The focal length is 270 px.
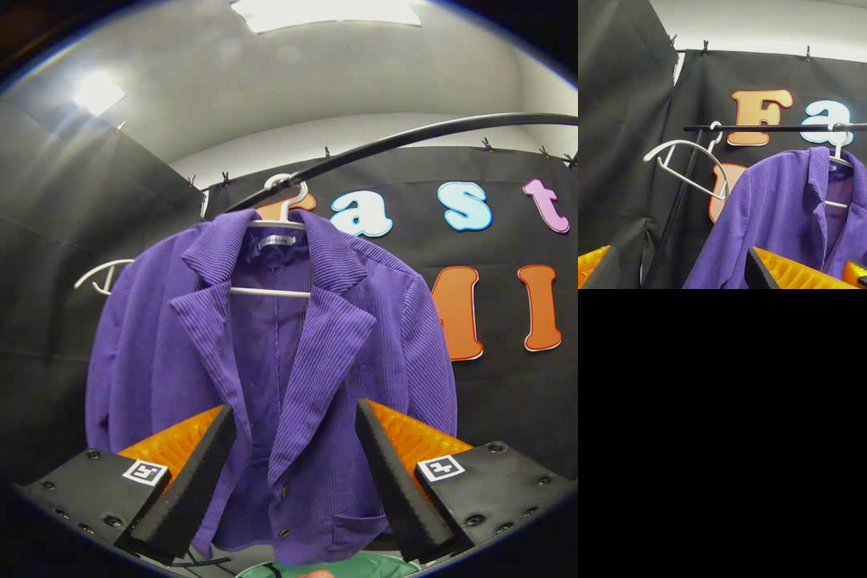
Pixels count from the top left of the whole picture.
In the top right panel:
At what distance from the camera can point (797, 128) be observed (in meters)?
0.56

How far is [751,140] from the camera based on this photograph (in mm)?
1098

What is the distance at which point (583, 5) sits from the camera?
0.64 m

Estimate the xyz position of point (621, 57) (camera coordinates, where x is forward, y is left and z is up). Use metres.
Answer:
(0.881, 0.365, 0.359)

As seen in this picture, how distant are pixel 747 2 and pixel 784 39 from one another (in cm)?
62.6

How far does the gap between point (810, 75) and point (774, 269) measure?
119.9 cm

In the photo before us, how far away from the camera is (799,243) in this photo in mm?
389

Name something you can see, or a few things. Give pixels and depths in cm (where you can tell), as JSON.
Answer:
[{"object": "jacket", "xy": [789, 252], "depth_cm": 38.2}, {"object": "empty white hanger", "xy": [684, 164]}]

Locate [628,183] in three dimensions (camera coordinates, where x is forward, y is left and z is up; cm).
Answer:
(98.2, 35.6, -17.7)

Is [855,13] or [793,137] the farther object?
[855,13]

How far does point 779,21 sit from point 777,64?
3.929ft

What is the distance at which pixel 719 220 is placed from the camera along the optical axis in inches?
15.79

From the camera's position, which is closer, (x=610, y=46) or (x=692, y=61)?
(x=610, y=46)

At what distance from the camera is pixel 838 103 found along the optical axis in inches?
42.60

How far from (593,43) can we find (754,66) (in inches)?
31.20

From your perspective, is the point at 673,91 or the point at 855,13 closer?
the point at 673,91

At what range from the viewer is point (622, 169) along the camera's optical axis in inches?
37.09

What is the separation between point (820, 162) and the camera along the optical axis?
1.447 ft
